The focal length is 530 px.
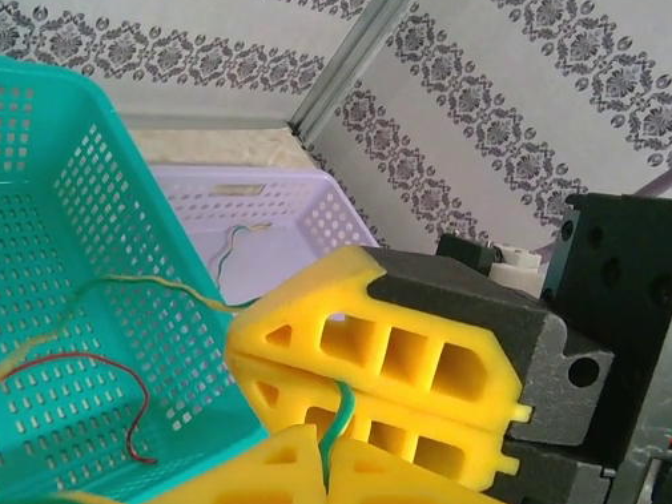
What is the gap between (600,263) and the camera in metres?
0.118

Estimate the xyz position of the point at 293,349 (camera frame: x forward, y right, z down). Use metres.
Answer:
(0.108, -0.009, 0.020)

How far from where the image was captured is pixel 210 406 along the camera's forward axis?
36.7cm

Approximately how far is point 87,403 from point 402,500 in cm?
37.1

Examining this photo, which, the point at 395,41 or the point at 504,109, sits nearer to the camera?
the point at 504,109

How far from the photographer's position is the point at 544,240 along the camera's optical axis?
0.669 metres

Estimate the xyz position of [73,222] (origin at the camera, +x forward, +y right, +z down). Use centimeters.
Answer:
(45.0, -22.8, -2.5)

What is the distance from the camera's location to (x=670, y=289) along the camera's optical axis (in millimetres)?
95

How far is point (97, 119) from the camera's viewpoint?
1.408ft

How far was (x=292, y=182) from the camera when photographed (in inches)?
22.92

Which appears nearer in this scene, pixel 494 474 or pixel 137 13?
pixel 494 474

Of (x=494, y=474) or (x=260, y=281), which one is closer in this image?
(x=494, y=474)

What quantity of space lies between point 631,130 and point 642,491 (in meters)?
0.586

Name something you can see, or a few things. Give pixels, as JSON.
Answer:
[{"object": "yellow-green cable", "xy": [342, 418]}]

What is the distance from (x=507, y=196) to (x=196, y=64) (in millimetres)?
426

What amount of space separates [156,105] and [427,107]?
0.362 m

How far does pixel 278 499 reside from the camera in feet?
0.229

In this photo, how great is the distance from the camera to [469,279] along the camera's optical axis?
11.0 cm
